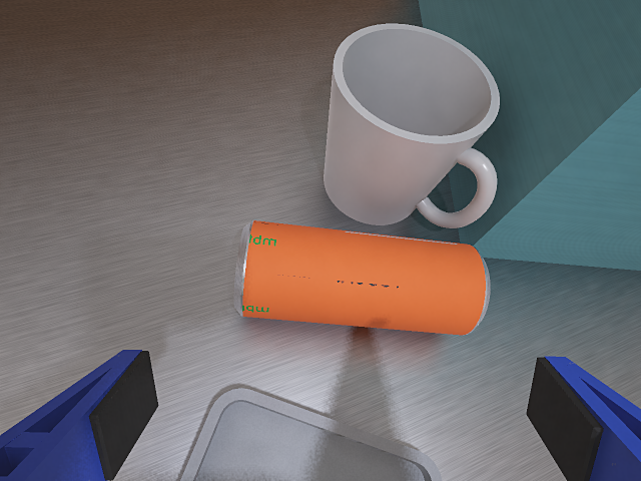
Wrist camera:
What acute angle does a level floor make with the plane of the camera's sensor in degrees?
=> 29
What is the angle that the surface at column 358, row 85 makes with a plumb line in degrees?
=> 6
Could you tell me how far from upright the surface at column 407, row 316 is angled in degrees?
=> 26
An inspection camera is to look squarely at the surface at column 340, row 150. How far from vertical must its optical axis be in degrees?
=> 84
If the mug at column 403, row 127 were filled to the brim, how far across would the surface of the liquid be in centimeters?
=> 8.2
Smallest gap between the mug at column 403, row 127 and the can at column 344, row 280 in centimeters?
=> 1.2
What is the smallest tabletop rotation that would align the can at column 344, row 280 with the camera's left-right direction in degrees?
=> 3
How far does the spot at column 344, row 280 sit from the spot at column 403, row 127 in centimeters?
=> 14.3
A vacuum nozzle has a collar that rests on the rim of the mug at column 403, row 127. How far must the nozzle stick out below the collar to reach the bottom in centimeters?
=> 8.9
